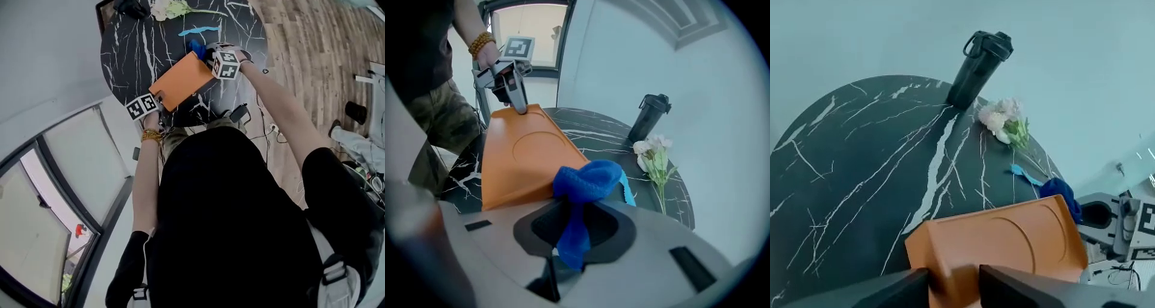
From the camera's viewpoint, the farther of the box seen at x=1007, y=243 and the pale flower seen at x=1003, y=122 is the pale flower.
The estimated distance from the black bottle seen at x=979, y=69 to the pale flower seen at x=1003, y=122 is 5.6 inches.
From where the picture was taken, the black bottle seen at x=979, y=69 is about 13.8 inches away.
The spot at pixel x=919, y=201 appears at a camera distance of 6.9 inches.
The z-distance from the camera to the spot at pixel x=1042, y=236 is 5.9 inches.
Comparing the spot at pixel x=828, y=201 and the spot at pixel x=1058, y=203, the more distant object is the spot at pixel x=1058, y=203.
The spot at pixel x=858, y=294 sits 1.3 inches from the camera.
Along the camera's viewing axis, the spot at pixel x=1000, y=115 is 14.7 inches out.
